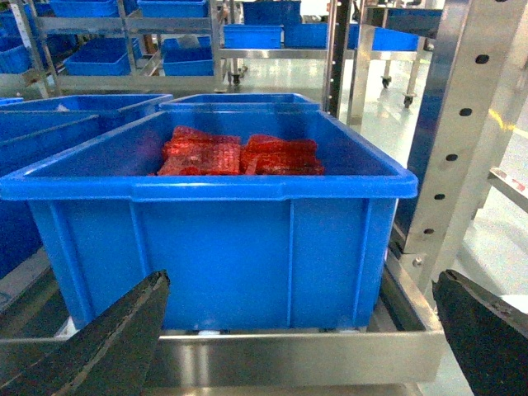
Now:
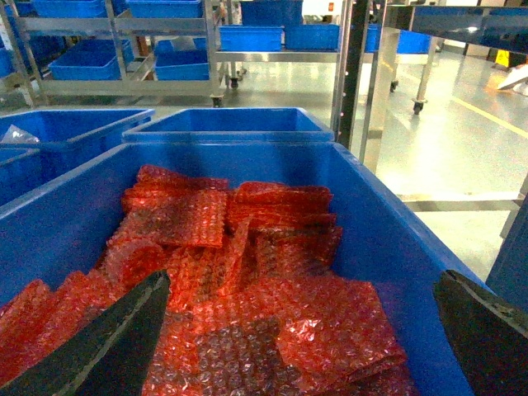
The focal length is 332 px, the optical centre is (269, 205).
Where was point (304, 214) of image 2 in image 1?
[297, 158]
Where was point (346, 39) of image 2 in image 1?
[332, 34]
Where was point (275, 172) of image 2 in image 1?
[275, 133]
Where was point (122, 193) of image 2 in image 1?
[162, 145]
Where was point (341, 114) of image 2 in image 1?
[330, 96]
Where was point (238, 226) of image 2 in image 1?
[249, 164]
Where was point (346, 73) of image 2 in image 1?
[333, 63]
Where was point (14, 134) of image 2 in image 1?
[64, 110]
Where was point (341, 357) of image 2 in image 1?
hidden
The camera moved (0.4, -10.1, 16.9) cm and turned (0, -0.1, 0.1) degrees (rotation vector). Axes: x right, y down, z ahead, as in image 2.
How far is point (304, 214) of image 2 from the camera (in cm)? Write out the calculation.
Match in image 1: (297, 158)
Lens distortion: small
With the camera's turn undone = (297, 158) rotated by (0, 0.1, -0.1) degrees = (298, 158)
Disparity in y = 158 - 214 = -56 px
Pixels from centre = 158 - 205 = -47 px
Depth = (focal length · move down - pixels from centre · move ahead) / disparity = (332 · (-10.1) - (-47) · 16.9) / (-56) = (-3353.2 - (-794.3)) / (-56) = -2558.9 / (-56) = 45.7 cm
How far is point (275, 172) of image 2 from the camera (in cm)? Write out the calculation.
Match in image 1: (275, 133)
Lens distortion: small
With the camera's turn undone = (275, 133) rotated by (0, 0.1, -0.1) degrees = (275, 133)
Disparity in y = 133 - 172 = -39 px
Pixels from centre = 133 - 205 = -72 px
Depth = (focal length · move down - pixels from centre · move ahead) / disparity = (332 · (-10.1) - (-72) · 16.9) / (-39) = (-3353.2 - (-1216.8)) / (-39) = -2136.4 / (-39) = 54.8 cm
